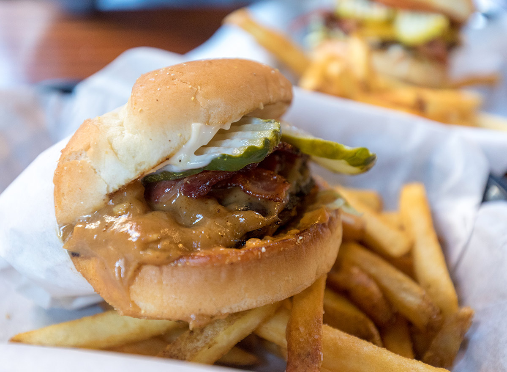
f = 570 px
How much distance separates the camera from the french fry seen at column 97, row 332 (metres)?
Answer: approx. 0.233 metres
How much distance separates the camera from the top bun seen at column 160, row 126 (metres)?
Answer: approx. 0.213 metres
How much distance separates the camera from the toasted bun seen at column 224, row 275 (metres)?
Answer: approx. 0.212 metres
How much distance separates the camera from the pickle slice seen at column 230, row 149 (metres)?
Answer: approx. 0.217 metres
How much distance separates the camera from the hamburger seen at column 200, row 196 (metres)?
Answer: approx. 0.226 metres
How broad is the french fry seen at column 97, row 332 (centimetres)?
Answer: approx. 1.3 centimetres
